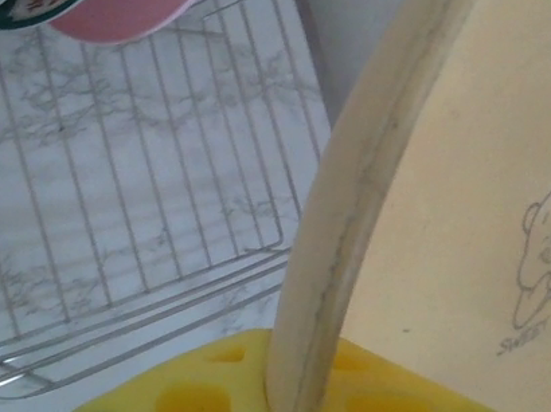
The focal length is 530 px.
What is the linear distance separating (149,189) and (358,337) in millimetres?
334

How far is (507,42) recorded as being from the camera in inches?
3.78

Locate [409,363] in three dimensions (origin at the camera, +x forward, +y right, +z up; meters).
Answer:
(0.112, 0.029, -0.034)

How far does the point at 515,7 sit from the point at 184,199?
363 millimetres

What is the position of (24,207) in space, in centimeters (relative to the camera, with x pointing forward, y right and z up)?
(33.8, -16.0, -0.1)

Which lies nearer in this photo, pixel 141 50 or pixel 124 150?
pixel 124 150

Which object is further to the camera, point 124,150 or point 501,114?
point 124,150

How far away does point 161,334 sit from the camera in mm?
392

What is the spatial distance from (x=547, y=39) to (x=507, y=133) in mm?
20

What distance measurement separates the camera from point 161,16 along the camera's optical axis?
0.292m

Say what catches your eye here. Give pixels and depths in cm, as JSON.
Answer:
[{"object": "orange plate", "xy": [530, 149], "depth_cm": 11.4}]

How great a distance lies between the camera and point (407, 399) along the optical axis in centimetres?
6.9

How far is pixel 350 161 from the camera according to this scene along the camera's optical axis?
0.207 ft

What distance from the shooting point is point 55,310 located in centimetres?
33.8

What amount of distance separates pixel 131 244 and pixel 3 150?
0.107m

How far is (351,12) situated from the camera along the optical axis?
0.637 meters

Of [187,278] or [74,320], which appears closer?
[74,320]

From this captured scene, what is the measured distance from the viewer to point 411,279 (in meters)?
0.105
